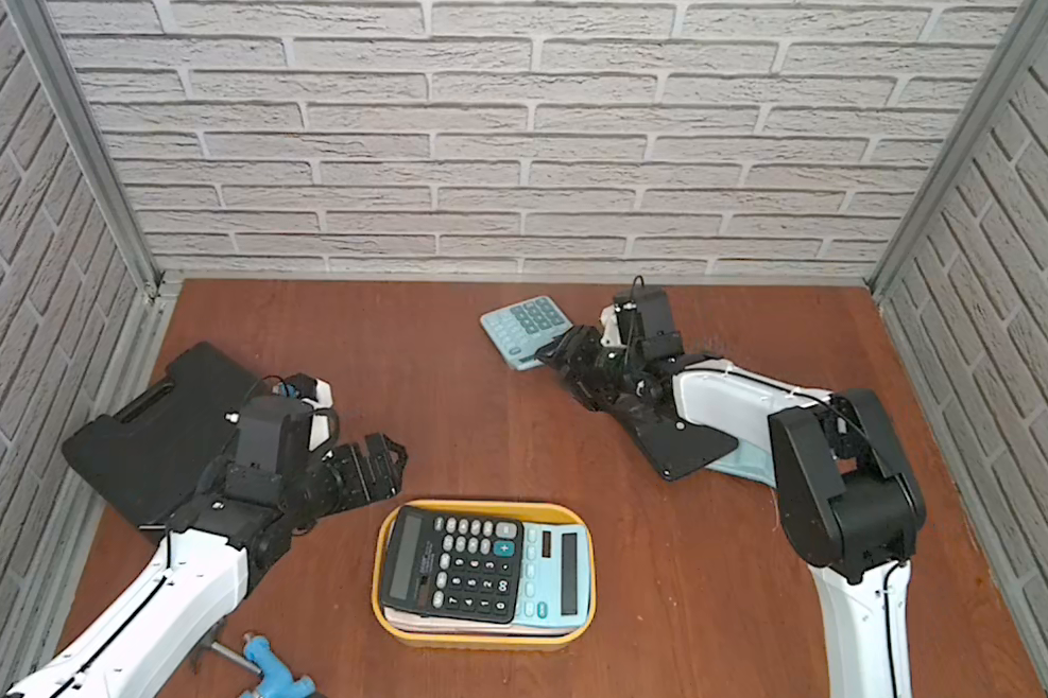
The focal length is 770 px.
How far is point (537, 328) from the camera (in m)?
1.14
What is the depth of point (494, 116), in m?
1.05
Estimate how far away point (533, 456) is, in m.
1.02
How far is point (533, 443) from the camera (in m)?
1.04
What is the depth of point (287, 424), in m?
0.66
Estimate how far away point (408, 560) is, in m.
0.85
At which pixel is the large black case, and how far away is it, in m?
(142, 454), 0.965 m
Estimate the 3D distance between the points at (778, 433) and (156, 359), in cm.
88.6
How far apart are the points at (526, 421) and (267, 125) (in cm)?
54.2
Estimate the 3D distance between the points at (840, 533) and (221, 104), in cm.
90.0
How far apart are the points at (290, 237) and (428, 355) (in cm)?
30.1
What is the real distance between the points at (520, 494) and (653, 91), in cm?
56.0
